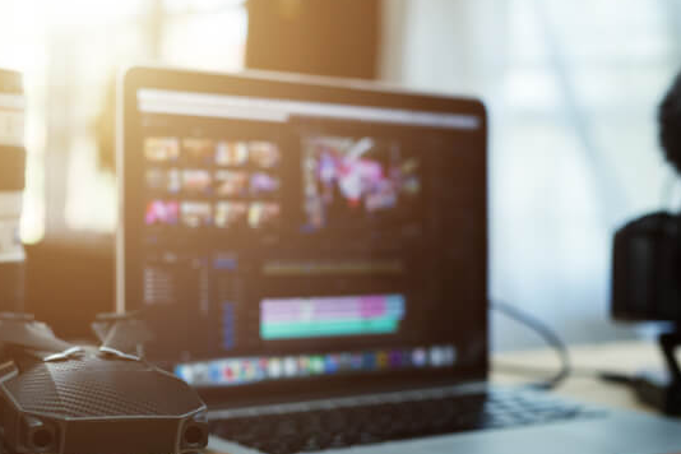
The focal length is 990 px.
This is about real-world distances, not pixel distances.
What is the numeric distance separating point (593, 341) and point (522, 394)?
1334mm

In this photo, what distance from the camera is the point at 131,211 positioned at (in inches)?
30.8

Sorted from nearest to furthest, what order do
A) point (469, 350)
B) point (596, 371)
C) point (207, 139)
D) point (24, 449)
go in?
point (24, 449), point (207, 139), point (469, 350), point (596, 371)

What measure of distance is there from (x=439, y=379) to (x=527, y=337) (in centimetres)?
139

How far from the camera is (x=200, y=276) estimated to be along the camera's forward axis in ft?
2.67

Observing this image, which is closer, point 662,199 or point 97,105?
point 662,199

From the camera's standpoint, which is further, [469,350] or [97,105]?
[97,105]

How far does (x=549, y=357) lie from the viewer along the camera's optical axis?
4.35 ft

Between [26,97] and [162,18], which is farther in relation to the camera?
[162,18]

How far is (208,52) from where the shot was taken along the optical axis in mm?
3091

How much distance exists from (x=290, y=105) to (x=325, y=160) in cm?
6

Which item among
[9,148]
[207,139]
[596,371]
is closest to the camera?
[9,148]

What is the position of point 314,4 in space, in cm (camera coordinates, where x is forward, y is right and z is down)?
(260, -7, -58)

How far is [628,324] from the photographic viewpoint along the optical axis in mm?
1012

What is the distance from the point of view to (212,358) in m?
0.81

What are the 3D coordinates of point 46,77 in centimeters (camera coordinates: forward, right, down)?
(365, -109, -56)

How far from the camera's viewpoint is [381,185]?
92cm

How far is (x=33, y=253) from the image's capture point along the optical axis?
1113 millimetres

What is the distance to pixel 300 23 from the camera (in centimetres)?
260

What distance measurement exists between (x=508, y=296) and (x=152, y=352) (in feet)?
5.28

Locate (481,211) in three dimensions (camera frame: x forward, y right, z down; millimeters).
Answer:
(985, 138, -15)

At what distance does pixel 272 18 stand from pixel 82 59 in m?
1.33

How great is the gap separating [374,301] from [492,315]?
140 centimetres
